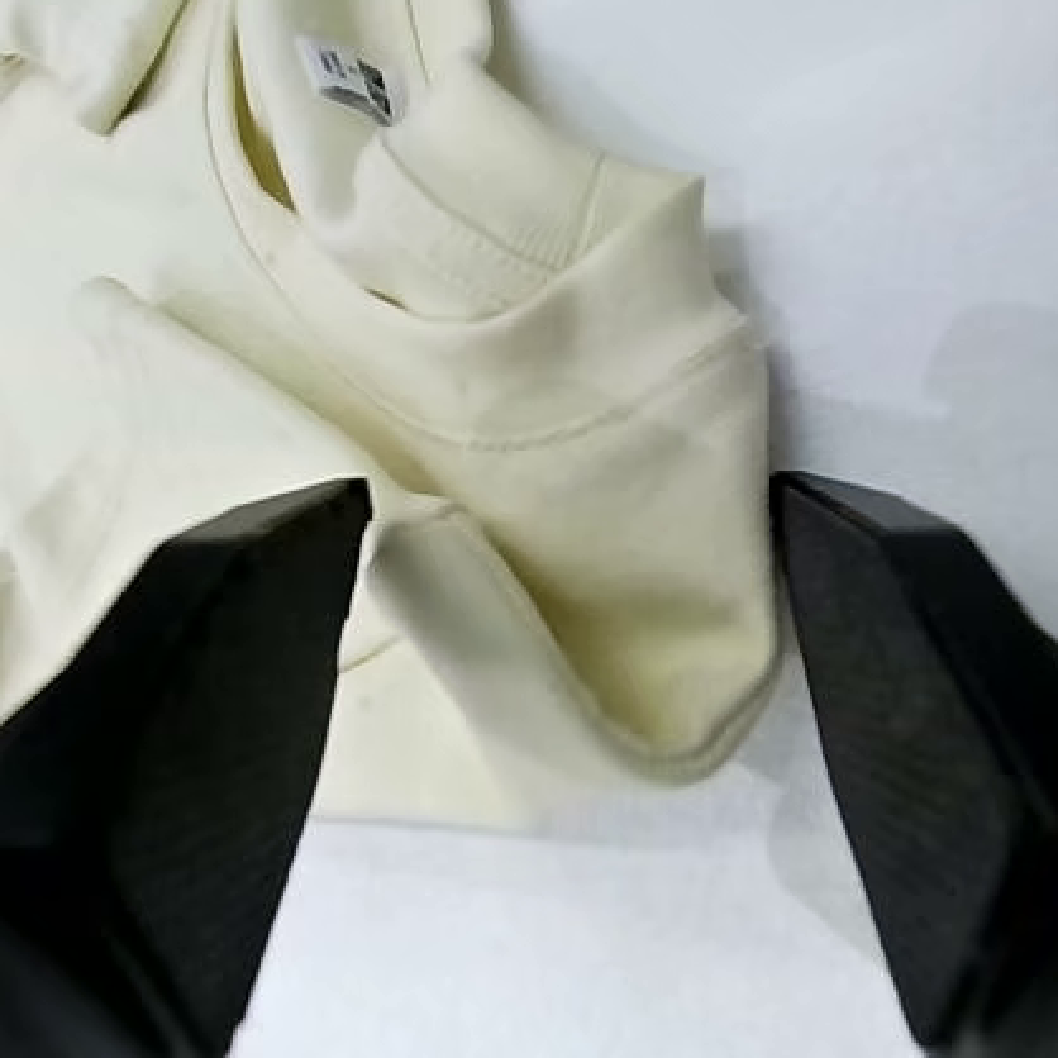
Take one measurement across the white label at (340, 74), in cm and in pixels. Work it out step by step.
Physical span ~ 1.6 cm
Endpoints: (302, 56), (394, 100)
Span in pixels = sqrt((394 - 302)**2 + (100 - 56)**2) = 102 px
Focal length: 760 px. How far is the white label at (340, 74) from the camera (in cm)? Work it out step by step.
Distance from the camera = focal length * physical span / span in pixels = 760 * 1.6 / 102 = 11.9 cm
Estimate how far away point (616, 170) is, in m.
0.10
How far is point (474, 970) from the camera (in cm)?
12.7
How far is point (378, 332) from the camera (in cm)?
11.3
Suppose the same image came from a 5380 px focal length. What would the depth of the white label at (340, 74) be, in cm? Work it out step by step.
Distance from the camera = focal length * physical span / span in pixels = 5380 * 1.6 / 102 = 84.4 cm
